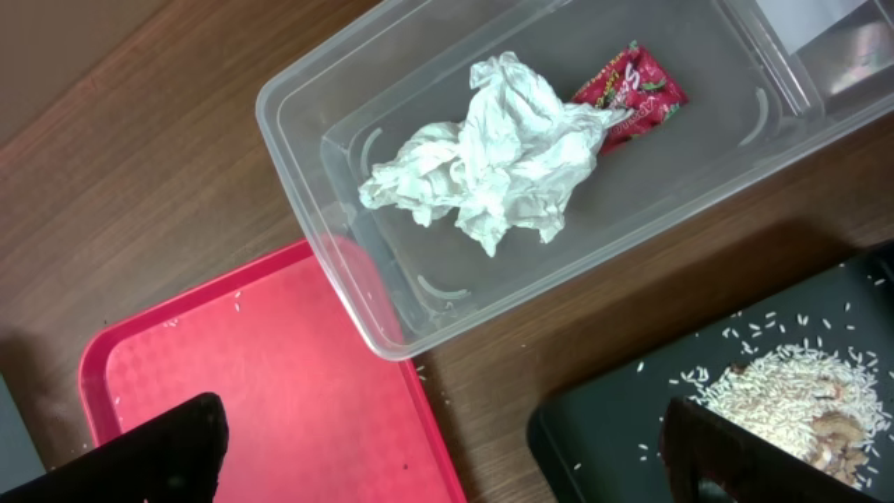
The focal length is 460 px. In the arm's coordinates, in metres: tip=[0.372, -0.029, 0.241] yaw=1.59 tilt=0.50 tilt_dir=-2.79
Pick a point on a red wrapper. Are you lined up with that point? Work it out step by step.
Red wrapper: pixel (634, 85)
Spot straight below the gripper: (499, 317)
Offset right in the image ≈ 0.090 m
Offset up in the image ≈ 0.156 m
Image right, in the arm's axes = (cos(yaw), sin(yaw)) = (cos(1.59), sin(1.59)) = (-0.019, 1.000)
Image up, in the arm's axes = (-sin(yaw), cos(yaw)) = (-1.000, -0.019)
Move = offset right × image right + offset up × image up = 0.090 × (-0.019, 1.000) + 0.156 × (-1.000, -0.019) = (-0.158, 0.087) m
Target = tip + move = (0.372, -0.029) + (-0.158, 0.087) = (0.214, 0.058) m
Distance to move = √((-0.158)² + 0.087²) = 0.180 m
Lined up (within 0.02 m)? 0.180 ≥ 0.02, so no
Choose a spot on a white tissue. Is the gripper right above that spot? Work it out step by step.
White tissue: pixel (497, 165)
Spot straight below the gripper: (499, 317)
Offset right in the image ≈ -0.001 m
Offset up in the image ≈ 0.100 m
Image right, in the arm's axes = (cos(yaw), sin(yaw)) = (cos(1.59), sin(1.59)) = (-0.019, 1.000)
Image up, in the arm's axes = (-sin(yaw), cos(yaw)) = (-1.000, -0.019)
Move = offset right × image right + offset up × image up = -0.001 × (-0.019, 1.000) + 0.100 × (-1.000, -0.019) = (-0.100, -0.003) m
Target = tip + move = (0.372, -0.029) + (-0.100, -0.003) = (0.272, -0.032) m
Distance to move = √((-0.100)² + (-0.003)²) = 0.100 m
Lined up (within 0.02 m)? 0.100 ≥ 0.02, so no
